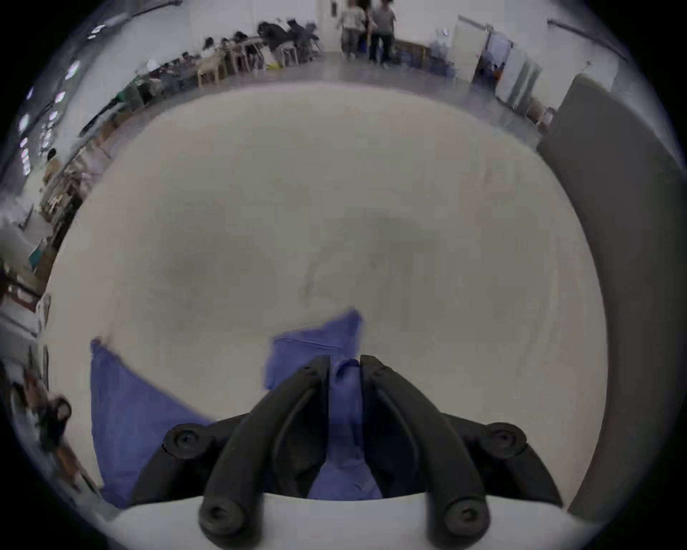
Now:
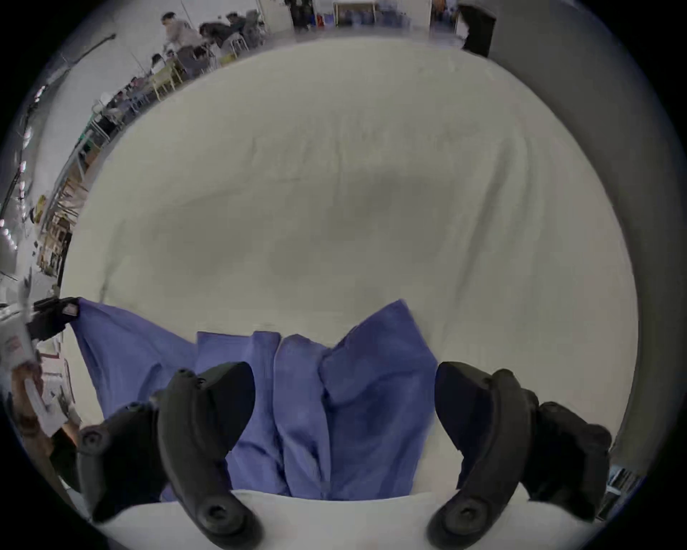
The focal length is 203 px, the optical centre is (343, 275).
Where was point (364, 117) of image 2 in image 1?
[433, 268]
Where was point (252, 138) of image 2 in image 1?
[311, 255]
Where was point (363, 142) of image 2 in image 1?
[429, 312]
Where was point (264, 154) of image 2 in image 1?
[327, 293]
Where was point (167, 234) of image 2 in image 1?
[201, 345]
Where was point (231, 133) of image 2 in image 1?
[283, 228]
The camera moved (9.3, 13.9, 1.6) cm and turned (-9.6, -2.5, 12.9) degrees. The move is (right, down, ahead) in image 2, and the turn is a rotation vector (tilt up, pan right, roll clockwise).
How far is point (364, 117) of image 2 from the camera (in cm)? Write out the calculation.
Same point in image 1: (433, 268)
Lens distortion: too large to triangulate
Depth ≈ 22.5 cm
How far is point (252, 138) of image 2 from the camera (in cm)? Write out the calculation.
Same point in image 1: (311, 255)
Lens distortion: too large to triangulate
Depth ≈ 23.2 cm
